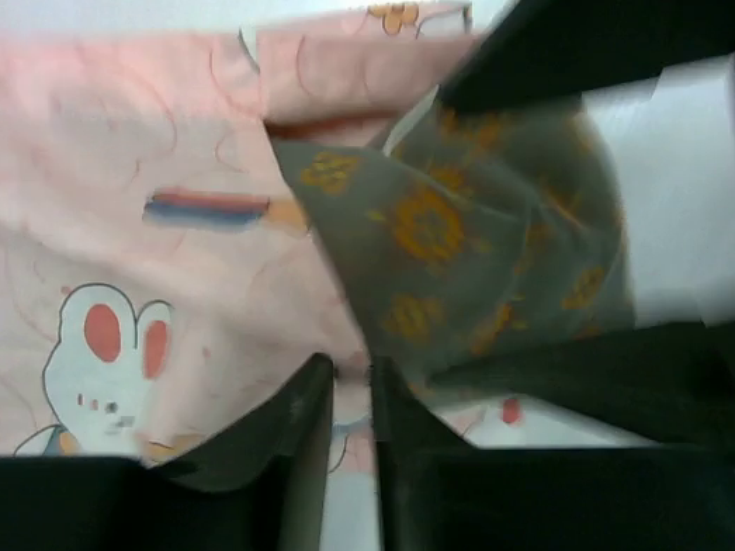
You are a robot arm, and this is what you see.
> Straight-line distance, the point at 138,138 to the point at 606,356? Report lengths in meters. Answer in JSON.
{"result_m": 0.241}
> Let me know the depth of the point at 673,322. Report lengths in meters. Answer in JSON.
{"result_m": 0.091}
> Depth estimate for the point at 138,138, please. Report lengths in meters. Answer in JSON.
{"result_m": 0.264}
> what depth is the point at 10,203 at
Report lengths in meters. Answer in JSON.
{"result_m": 0.262}
> From this vantage point, how far off is the point at 496,366? Report lengths in meters. Answer in JSON.
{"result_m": 0.129}
> If I drew a straight line from the point at 10,203 to the point at 181,474, how long would it be? Report lengths in meters. Answer in JSON.
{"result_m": 0.254}
> What distance is the point at 181,474 from the camera at? Report lengths in meters. Answer in JSON.
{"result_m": 0.068}
